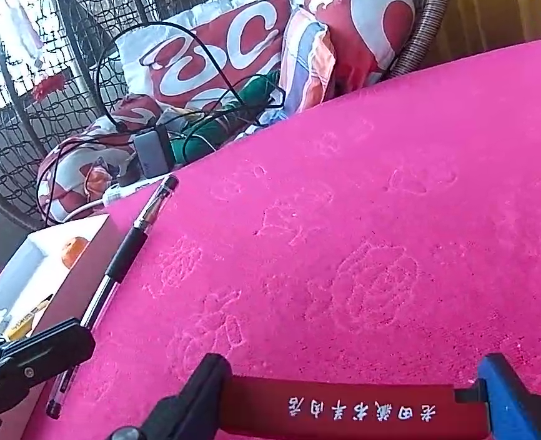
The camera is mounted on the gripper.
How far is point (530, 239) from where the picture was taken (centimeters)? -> 16.8 centimeters
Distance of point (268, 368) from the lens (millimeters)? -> 194 millimeters
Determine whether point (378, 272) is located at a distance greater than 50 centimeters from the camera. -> no
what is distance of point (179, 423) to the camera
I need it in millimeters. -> 82 millimeters
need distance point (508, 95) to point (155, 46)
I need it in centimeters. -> 82.4 centimeters
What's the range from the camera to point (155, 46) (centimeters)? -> 85.8 centimeters
